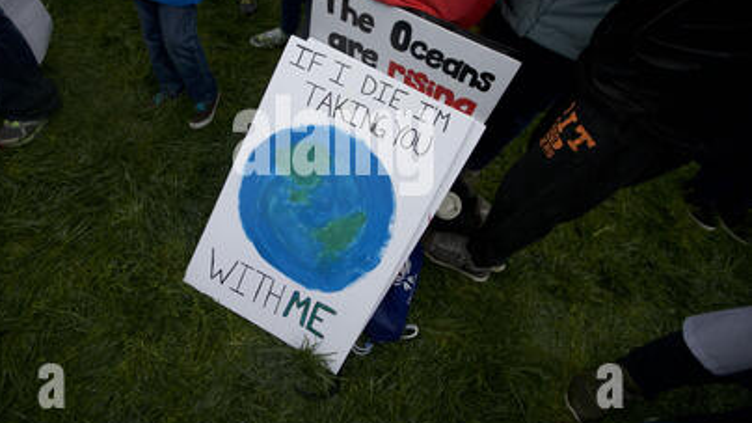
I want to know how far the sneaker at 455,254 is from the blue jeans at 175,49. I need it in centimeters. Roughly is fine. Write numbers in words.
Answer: one hundred two centimetres
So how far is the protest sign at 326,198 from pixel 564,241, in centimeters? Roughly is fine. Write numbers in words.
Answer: ninety-eight centimetres
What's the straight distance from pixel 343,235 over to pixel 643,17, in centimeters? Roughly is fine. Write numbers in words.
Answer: seventy-two centimetres
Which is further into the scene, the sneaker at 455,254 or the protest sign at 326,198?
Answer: the sneaker
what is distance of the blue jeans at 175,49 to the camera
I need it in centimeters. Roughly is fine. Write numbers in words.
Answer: one hundred forty centimetres
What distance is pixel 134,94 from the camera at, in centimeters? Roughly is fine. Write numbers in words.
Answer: one hundred seventy-six centimetres
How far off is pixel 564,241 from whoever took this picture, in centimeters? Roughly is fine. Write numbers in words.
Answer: one hundred sixty-four centimetres
